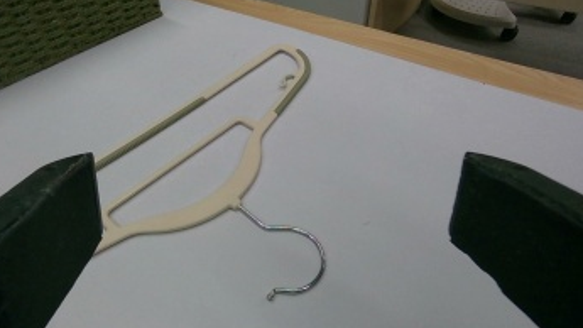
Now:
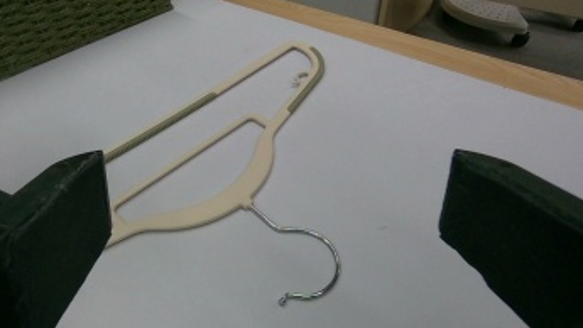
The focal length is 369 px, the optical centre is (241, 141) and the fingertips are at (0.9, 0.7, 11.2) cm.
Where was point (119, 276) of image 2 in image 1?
[111, 278]
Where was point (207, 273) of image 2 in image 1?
[197, 272]
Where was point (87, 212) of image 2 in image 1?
[75, 216]
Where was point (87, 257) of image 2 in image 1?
[74, 262]
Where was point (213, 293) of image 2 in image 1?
[203, 291]
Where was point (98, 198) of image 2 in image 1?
[88, 202]
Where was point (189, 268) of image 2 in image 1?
[180, 268]
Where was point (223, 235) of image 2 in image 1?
[213, 235]
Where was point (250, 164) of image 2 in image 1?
[239, 166]
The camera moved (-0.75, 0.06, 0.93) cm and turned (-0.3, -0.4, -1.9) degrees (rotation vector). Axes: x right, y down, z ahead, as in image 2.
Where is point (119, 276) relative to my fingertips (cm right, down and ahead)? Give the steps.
Same point in image 1: (111, 278)
Lens distortion: small
With the camera's turn undone = (111, 278) rotated by (0.3, 0.4, 1.9) degrees = (110, 271)
Parallax in x = 110 − 119 = -9 px, too small to triangulate
Depth by eye ≈ 22.4 cm
Right of the camera = (x − centre x) × depth / focal length = (119 − 241) × 22.4 / 369 = -7.4 cm
Down from the camera = (y − centre y) × depth / focal length = (276 − 141) × 22.4 / 369 = 8.2 cm
From the fingertips = (right, down, depth) − fingertips = (-7.4, 8.2, 22.4) − (0.9, 0.7, 11.2) = (-8.3, 7.5, 11.2) cm
Between the fingers? no
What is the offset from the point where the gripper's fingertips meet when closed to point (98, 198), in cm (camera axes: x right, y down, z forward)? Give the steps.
Same point in image 1: (88, 202)
Lens distortion: small
With the camera's turn undone = (88, 202) rotated by (0.3, 0.4, 1.9) degrees = (89, 195)
Parallax in x = 89 − 98 = -9 px, too small to triangulate
Depth by eye ≈ 8.4 cm
Right of the camera = (x − centre x) × depth / focal length = (98 − 241) × 8.4 / 369 = -3.3 cm
Down from the camera = (y − centre y) × depth / focal length = (198 − 141) × 8.4 / 369 = 1.3 cm
From the fingertips = (right, down, depth) − fingertips = (-3.3, 1.3, 8.4) − (0.9, 0.7, 11.2) = (-4.2, 0.6, -2.8) cm
Between the fingers? maybe
